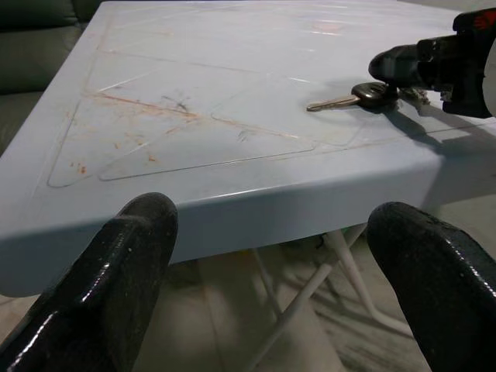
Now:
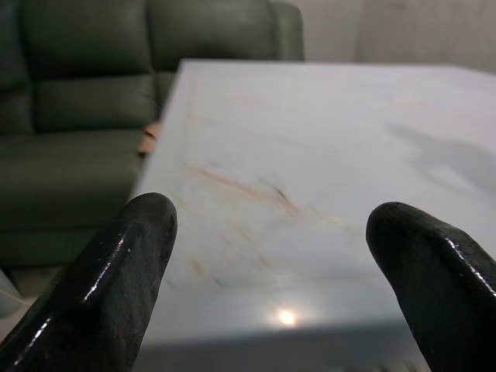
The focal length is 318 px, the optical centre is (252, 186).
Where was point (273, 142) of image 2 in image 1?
[184, 67]
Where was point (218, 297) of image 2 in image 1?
[98, 190]
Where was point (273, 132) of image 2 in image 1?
[187, 58]
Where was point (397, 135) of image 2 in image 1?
[312, 54]
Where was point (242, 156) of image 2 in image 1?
[150, 79]
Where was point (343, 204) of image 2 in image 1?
[243, 109]
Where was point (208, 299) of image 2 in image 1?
[87, 192]
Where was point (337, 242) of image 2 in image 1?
[230, 139]
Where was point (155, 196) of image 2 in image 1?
on the gripper
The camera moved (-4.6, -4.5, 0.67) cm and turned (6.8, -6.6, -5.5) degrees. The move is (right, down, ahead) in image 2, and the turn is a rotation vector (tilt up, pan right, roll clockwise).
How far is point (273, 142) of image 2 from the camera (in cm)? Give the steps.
In image 1: (184, 67)
Lens distortion: small
Without the rotation = (184, 67) rotated by (-6.8, 6.6, 5.5) degrees = (233, 106)
Parallax in x = 233 - 273 = -40 px
Pixels from centre = 233 - 252 = -19 px
Depth = (focal length * move right - pixels from centre * move ahead) / parallax = (318 * (-4.6) - (-19) * 0.67) / (-40) = (-1462.8 - (-12.73)) / (-40) = -1450.07 / (-40) = 36.3 cm
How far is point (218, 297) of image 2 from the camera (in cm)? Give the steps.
In image 1: (98, 190)
Lens distortion: small
Without the rotation = (98, 190) rotated by (-6.8, 6.6, 5.5) degrees = (139, 214)
Parallax in y = 214 - 297 = -83 px
Pixels from centre = 214 - 186 = 28 px
Depth = (focal length * move down - pixels from centre * move ahead) / parallax = (318 * (-4.5) - 28 * 0.67) / (-83) = (-1431 - 18.76) / (-83) = -1449.76 / (-83) = 17.5 cm
